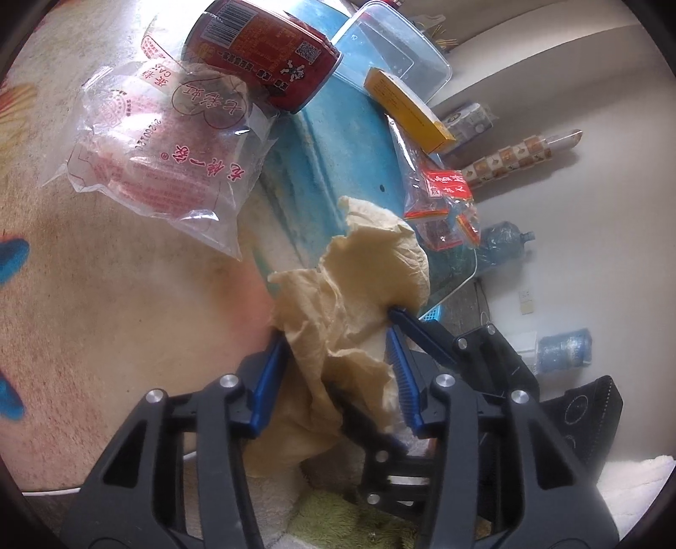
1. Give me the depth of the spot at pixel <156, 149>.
Around 8.6 cm.
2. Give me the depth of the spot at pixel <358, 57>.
Around 29.7 cm.
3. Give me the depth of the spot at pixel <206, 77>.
Around 10.1 cm.
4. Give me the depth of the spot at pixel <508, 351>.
Around 11.0 cm.
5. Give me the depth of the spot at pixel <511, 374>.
Around 10.5 cm.
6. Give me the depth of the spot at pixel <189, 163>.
Around 9.8 cm.
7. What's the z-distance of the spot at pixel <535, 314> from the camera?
Around 140.2 cm.
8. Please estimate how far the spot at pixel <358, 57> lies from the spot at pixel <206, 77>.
Around 30.6 cm.
